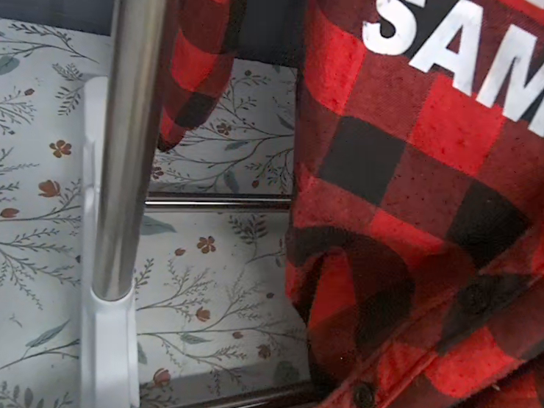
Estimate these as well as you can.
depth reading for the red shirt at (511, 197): 231mm
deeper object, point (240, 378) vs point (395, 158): Point (240, 378)
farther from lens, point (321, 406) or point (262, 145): Point (262, 145)
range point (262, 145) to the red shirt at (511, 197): 327mm
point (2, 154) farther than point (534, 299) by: 248mm
